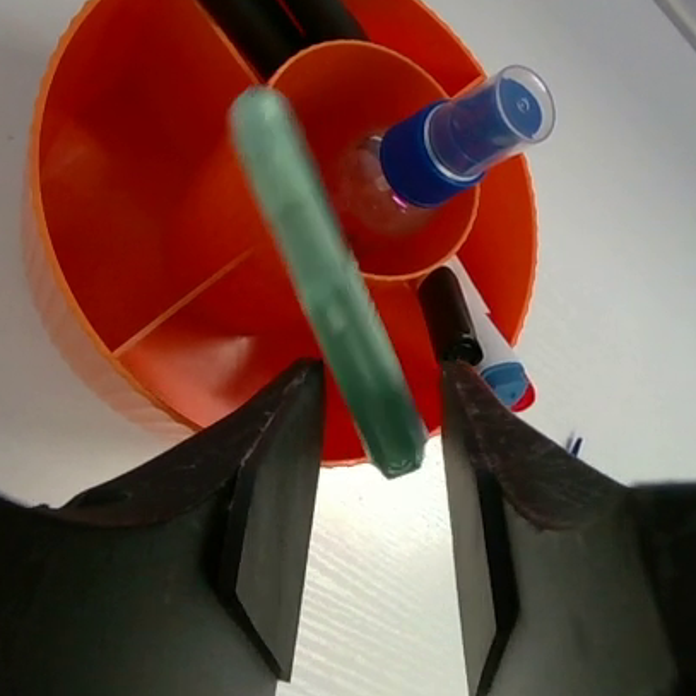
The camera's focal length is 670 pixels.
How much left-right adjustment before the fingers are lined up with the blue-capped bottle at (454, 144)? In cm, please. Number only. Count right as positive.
1.6
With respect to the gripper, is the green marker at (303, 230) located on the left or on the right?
left
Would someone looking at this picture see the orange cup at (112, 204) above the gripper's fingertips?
Yes.
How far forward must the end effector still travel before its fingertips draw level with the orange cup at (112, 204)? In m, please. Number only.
0.093
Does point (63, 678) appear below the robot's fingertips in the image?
Yes.
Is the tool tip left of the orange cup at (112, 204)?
No.
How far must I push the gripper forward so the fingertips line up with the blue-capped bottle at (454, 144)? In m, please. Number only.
0.038
